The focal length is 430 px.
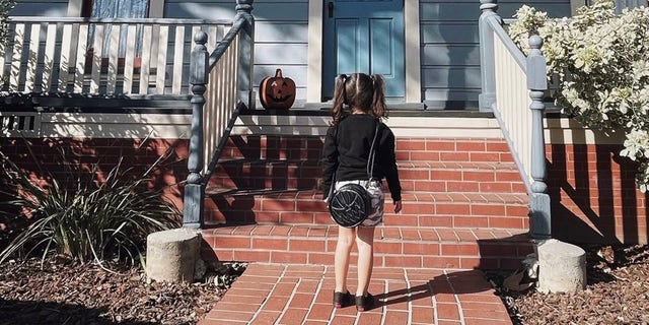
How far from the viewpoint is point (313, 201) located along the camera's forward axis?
11.2ft

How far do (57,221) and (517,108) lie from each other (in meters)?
3.60

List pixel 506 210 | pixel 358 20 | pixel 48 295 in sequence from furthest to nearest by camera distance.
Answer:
pixel 358 20 → pixel 506 210 → pixel 48 295

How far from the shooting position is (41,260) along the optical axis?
10.3 ft

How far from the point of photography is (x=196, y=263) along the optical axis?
2902 millimetres

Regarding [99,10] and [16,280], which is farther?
[99,10]

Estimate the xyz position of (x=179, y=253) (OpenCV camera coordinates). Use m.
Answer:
(-0.92, 0.57, 2.74)

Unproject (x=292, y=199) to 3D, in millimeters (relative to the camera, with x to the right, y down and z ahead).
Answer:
(-250, 290, 3389)

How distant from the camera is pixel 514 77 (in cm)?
347

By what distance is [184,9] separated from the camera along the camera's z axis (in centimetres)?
573

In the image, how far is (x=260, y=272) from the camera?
9.32ft

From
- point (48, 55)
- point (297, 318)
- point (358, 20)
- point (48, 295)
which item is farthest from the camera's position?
point (358, 20)

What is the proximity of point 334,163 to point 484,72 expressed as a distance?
9.79 feet

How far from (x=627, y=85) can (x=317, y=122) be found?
261 cm

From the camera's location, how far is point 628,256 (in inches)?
136

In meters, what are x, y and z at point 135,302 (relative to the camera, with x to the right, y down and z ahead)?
(-1.09, 0.81, 2.50)

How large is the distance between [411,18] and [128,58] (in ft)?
11.2

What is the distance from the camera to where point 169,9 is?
5.72 m

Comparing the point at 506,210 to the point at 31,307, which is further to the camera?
the point at 506,210

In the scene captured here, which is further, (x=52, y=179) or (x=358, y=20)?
(x=358, y=20)

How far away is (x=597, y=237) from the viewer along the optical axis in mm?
3742

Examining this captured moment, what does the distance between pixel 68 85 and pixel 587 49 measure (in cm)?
466

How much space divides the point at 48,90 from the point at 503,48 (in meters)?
4.29
